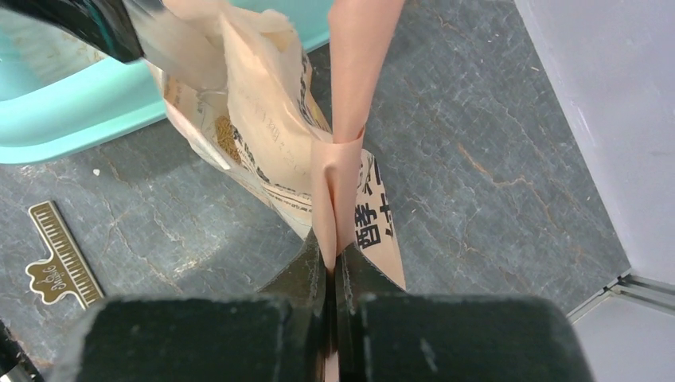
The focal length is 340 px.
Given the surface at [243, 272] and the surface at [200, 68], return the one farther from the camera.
The surface at [243, 272] is the farther one.

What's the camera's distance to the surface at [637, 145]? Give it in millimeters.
It's roughly 426 millimeters from the lens.

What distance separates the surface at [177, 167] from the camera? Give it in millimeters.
Roughly 377 millimeters from the viewpoint.

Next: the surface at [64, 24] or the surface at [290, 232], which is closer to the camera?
The surface at [64, 24] is closer to the camera.

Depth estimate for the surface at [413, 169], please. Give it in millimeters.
433 millimeters.

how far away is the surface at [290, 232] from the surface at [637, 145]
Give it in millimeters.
445 millimeters or so.

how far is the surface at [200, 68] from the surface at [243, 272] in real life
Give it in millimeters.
approx 265 millimeters

